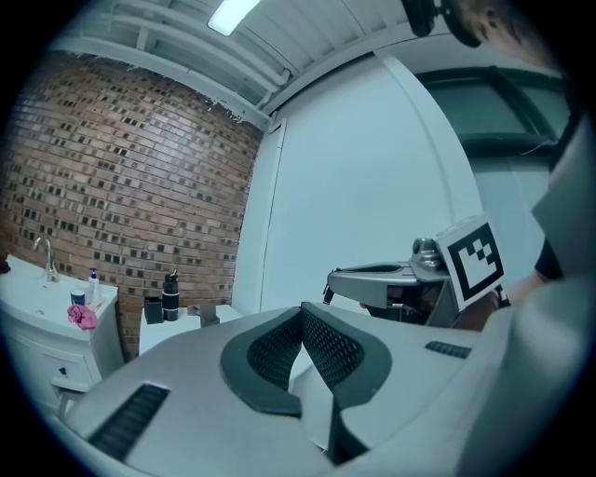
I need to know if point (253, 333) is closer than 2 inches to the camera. No.
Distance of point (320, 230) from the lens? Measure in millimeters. 620
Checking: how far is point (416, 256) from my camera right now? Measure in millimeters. 140
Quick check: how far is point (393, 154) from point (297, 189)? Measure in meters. 0.51
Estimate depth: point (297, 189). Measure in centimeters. 78
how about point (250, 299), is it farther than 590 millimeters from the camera Yes.
